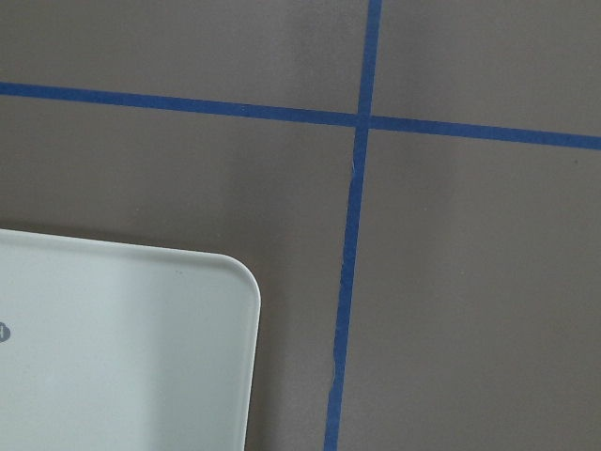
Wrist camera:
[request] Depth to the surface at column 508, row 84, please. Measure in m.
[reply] 0.332 metres
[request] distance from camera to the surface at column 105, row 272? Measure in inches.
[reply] 13.0 inches
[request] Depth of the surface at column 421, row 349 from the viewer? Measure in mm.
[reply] 328 millimetres
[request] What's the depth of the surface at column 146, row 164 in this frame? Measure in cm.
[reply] 33.7 centimetres
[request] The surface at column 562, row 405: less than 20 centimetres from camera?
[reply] no
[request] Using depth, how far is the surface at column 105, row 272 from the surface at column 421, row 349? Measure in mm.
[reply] 247 millimetres
